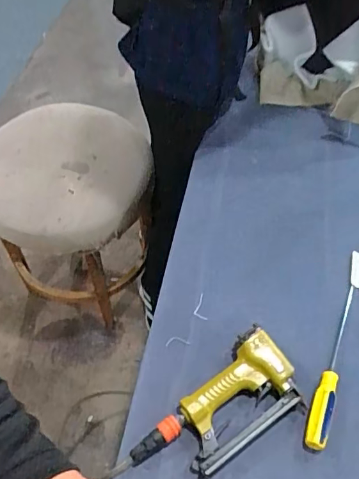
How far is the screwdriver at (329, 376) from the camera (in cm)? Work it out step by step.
Opposite edges: (350, 285), (316, 451)
Physical size parallel to the image plane ~ 26.3 cm
Apparent size = sqrt((350 - 316)**2 + (451 - 285)**2) = 169 px
Focal length ~ 470 px
Distance from the camera = focal length * physical size / apparent size = 470 * 26.3 / 169 = 73.1 cm
